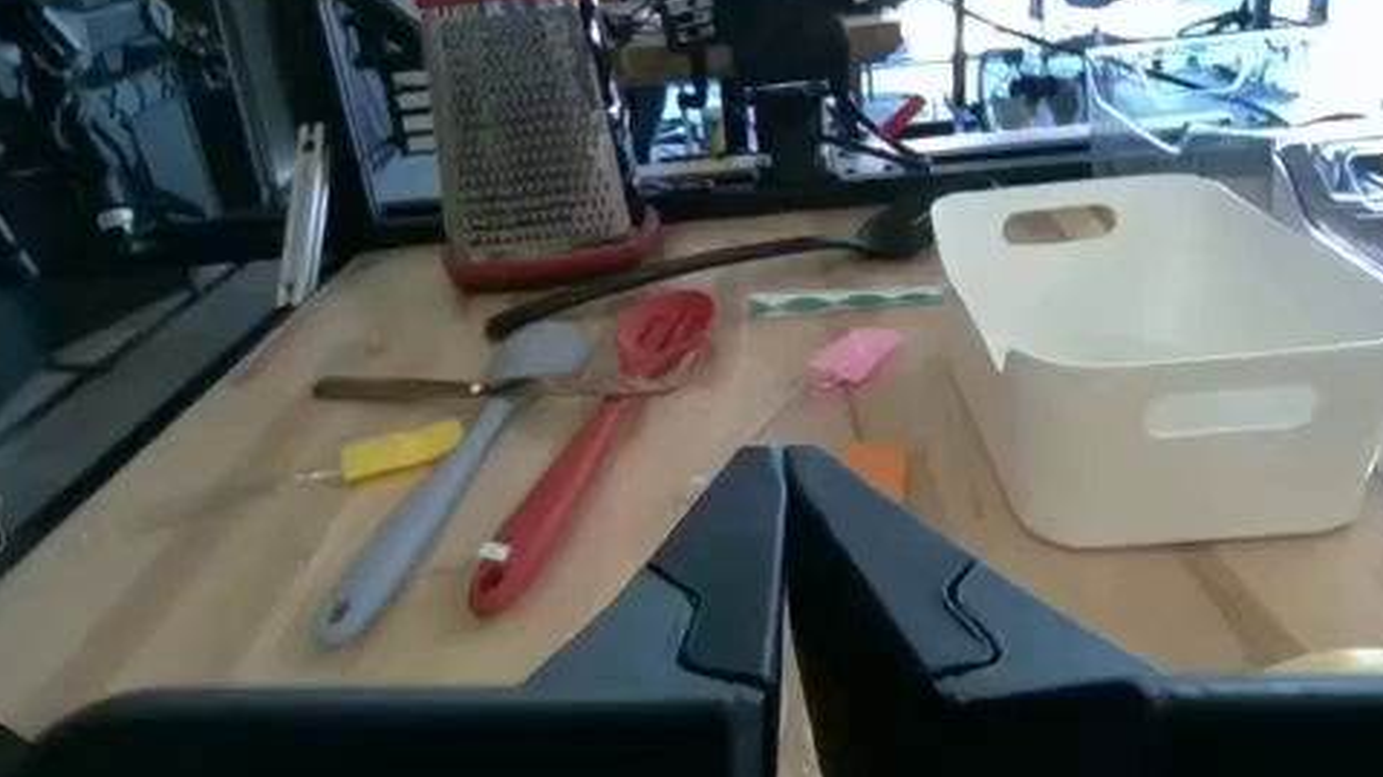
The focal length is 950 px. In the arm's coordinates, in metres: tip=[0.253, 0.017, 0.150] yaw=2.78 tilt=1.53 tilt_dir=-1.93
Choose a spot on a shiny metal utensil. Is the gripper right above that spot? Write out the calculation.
Shiny metal utensil: pixel (547, 350)
Where the gripper would land: below the picture
Offset right in the picture ≈ -0.124 m
Offset up in the picture ≈ 0.391 m
Picture right, in the arm's axes = (cos(yaw), sin(yaw)) = (cos(2.78), sin(2.78)) = (-0.935, 0.354)
Picture up, in the arm's axes = (-sin(yaw), cos(yaw)) = (-0.354, -0.935)
Move = offset right × picture right + offset up × picture up = -0.124 × (-0.935, 0.354) + 0.391 × (-0.354, -0.935) = (-0.022, -0.409) m
Goal = tip + move = (0.253, 0.017) + (-0.022, -0.409) = (0.231, -0.392) m
Distance to move = √((-0.022)² + (-0.409)²) = 0.410 m
Lined up (within 0.02 m)? 0.410 ≥ 0.02, so no
